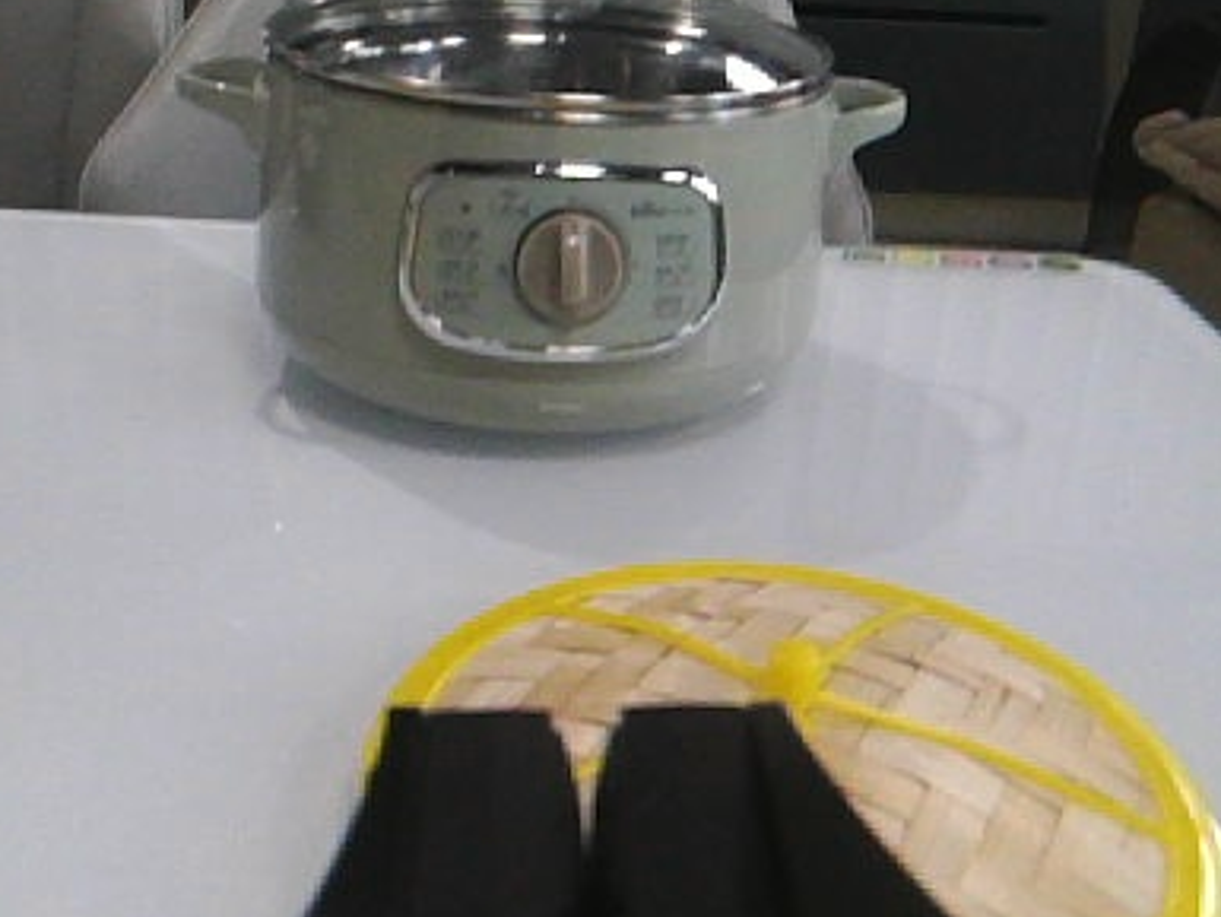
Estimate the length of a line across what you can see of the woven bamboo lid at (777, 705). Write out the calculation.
Real size ≈ 20.8 cm
Endpoints: (538, 591), (1219, 916)
Size in pixels = √((1219 - 538)² + (916 - 591)²) = 755 px
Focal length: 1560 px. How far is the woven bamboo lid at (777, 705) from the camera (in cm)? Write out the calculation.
Distance from the camera = focal length · real size / size in pixels = 1560 · 20.8 / 755 = 43.0 cm
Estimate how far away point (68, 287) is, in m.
0.77
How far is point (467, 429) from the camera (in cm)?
64.1
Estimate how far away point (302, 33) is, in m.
0.62
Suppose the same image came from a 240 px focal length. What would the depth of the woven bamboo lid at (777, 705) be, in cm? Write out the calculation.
Distance from the camera = focal length · real size / size in pixels = 240 · 20.8 / 755 = 6.6 cm
